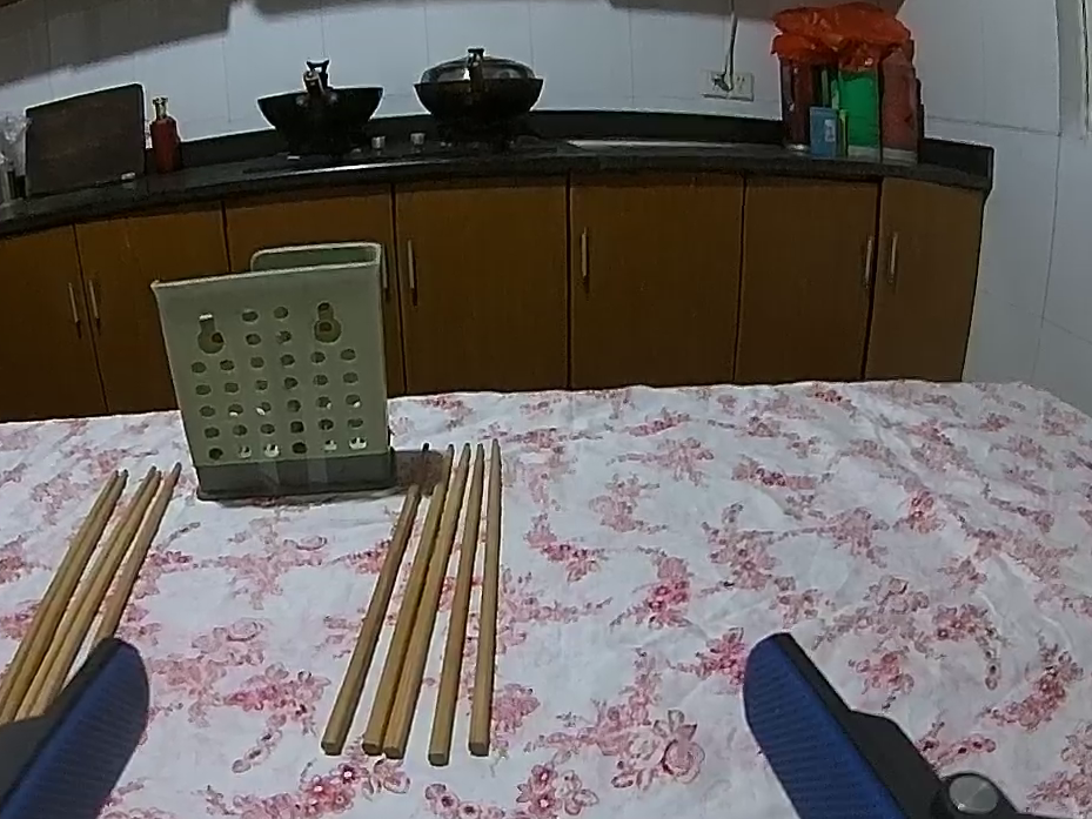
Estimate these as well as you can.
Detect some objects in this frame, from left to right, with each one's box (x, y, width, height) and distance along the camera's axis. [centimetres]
1. wooden chopstick: [16, 469, 143, 250], 29.4 cm
2. red bottle: [149, 96, 32, 77], 186.9 cm
3. black wok: [259, 61, 124, 94], 157.8 cm
4. wooden chopstick: [321, 479, 101, 277], 26.7 cm
5. wooden chopstick: [383, 445, 90, 314], 27.2 cm
6. black wok: [415, 47, 128, 89], 157.7 cm
7. red plastic bag: [772, 1, 139, 68], 159.1 cm
8. green canister: [836, 68, 44, 93], 166.8 cm
9. red bottle: [880, 41, 40, 122], 162.8 cm

